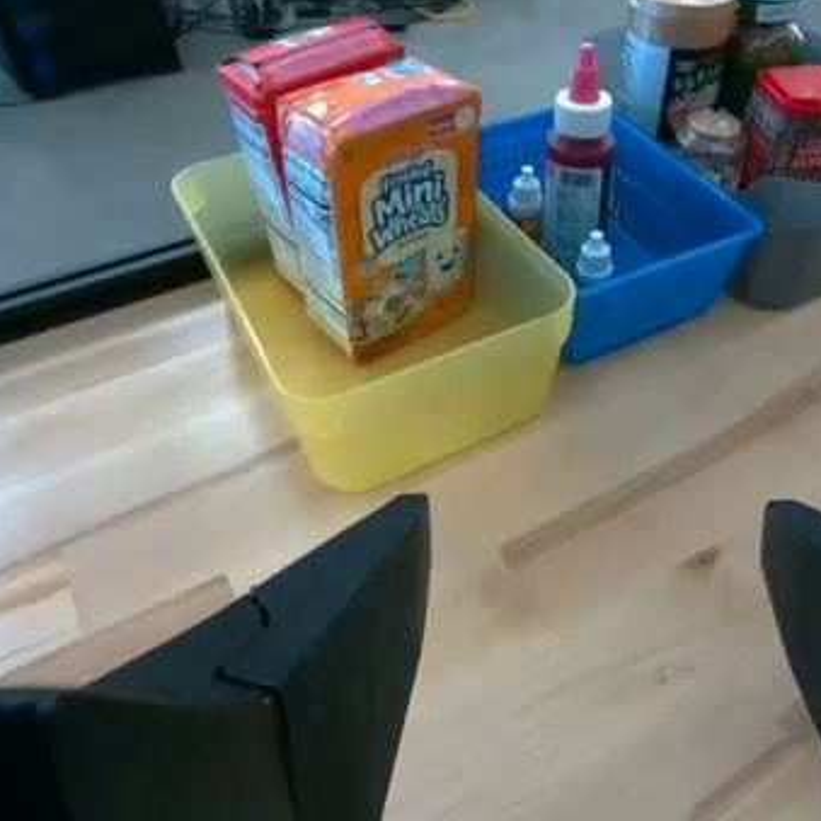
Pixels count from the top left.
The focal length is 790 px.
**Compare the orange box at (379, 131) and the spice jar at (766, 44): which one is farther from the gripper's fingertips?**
The spice jar.

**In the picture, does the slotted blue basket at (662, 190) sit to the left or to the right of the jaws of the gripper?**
Right.

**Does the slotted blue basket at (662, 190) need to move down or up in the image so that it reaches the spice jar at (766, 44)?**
Up.

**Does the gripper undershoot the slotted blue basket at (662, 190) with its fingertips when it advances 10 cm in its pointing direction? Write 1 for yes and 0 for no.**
1

